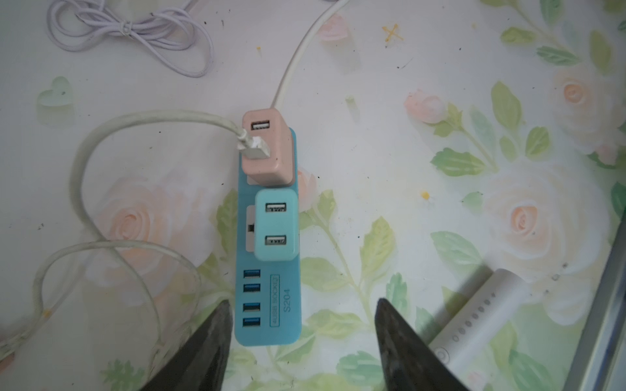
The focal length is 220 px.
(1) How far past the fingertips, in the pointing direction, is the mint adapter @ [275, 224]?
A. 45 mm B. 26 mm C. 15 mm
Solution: A
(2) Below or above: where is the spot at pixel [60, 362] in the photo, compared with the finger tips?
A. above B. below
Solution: B
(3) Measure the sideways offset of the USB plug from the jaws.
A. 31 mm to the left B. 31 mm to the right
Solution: A
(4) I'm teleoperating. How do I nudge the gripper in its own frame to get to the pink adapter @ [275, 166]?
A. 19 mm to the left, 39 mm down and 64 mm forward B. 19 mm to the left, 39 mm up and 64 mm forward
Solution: B
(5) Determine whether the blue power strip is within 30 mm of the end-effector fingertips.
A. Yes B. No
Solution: B
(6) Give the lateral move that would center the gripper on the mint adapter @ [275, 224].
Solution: 18 mm to the left
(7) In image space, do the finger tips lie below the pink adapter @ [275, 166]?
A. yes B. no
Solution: A
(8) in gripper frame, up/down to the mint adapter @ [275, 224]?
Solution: 12 mm up
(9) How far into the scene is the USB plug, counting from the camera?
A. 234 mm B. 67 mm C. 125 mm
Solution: C
